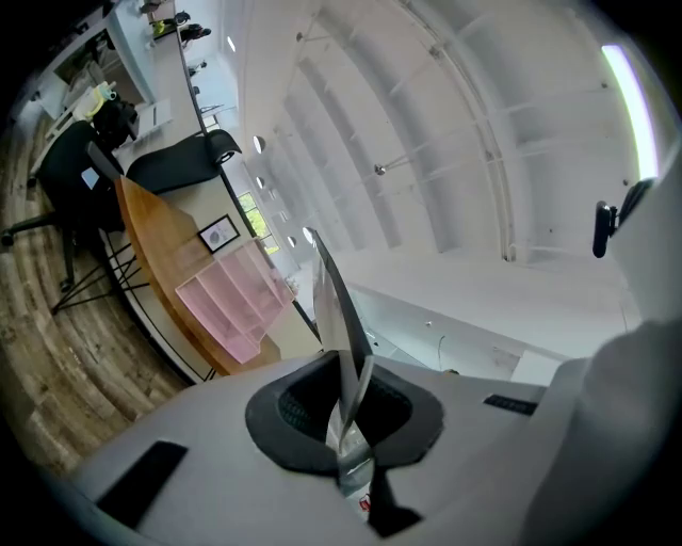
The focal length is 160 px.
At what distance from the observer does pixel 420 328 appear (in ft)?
10.140

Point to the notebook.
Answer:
[335,303]

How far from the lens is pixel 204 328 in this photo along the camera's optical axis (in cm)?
37.2

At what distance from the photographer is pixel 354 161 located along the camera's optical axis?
127.76 inches

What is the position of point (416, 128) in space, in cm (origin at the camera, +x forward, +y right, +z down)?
(186.5, 113.1, -220.8)

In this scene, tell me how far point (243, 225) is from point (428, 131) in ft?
8.950

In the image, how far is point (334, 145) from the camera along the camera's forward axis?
3.402m

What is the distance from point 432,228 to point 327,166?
3305mm

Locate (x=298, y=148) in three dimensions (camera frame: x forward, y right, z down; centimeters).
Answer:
(411.8, -133.0, -374.4)

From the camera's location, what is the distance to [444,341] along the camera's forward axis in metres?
2.675

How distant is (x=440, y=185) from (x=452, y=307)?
182.7cm

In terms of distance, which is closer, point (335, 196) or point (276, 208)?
point (335, 196)

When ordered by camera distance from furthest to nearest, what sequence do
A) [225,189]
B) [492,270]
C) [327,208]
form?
[327,208]
[492,270]
[225,189]

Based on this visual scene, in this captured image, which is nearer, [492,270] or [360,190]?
[492,270]

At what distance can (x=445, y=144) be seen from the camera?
1.651m

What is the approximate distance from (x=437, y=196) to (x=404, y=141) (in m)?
1.041

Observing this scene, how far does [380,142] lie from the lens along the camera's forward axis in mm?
2519

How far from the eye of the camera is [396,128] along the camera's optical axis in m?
1.973
